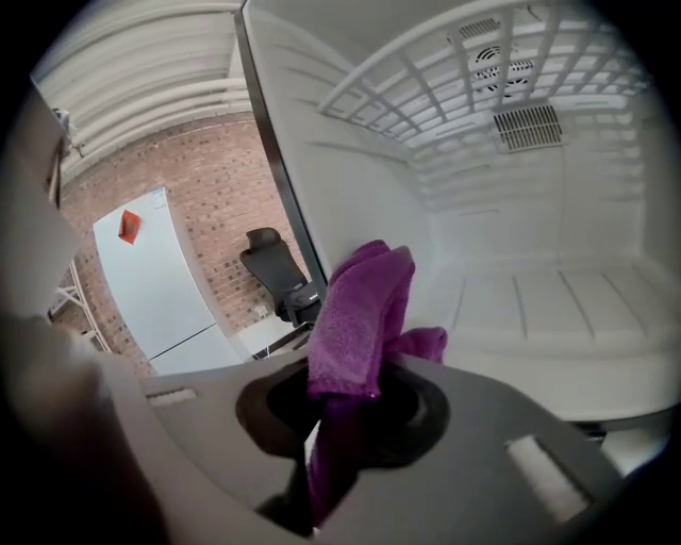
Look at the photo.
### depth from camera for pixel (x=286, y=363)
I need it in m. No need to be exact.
0.08 metres

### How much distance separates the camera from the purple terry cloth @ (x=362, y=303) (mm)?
90 millimetres

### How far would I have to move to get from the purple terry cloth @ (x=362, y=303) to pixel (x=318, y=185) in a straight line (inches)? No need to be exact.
3 inches

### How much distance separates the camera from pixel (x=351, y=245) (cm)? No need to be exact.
12 centimetres

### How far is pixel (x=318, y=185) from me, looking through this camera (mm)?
100 millimetres

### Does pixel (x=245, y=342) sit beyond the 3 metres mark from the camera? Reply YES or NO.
NO

